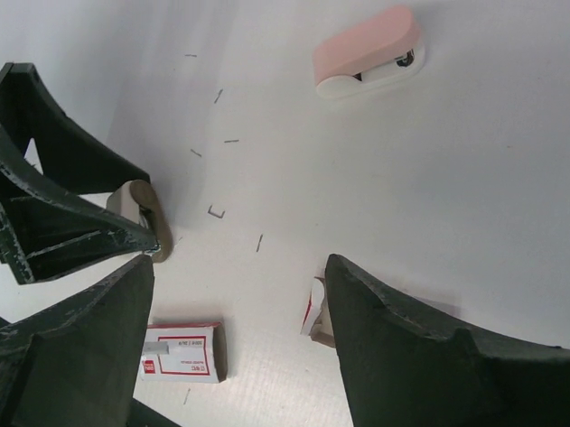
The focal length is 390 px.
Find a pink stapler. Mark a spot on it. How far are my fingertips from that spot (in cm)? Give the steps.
Where the fingertips would meet: pixel (238, 261), depth ~ 14.9 cm
Pink stapler: pixel (371, 56), depth ~ 21.7 cm
Forward = object depth - fingertip depth = 21.7 - 14.9 = 6.8 cm
Right of the fingertips ~ 7.4 cm
Down from the fingertips ~ -10.8 cm
Distance = sqrt(forward**2 + right**2 + down**2) = sqrt(6.8**2 + 7.4**2 + (-10.8)**2) = 14.8 cm
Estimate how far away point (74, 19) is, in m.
0.412
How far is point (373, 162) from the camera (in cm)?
24.0
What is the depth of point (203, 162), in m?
0.302
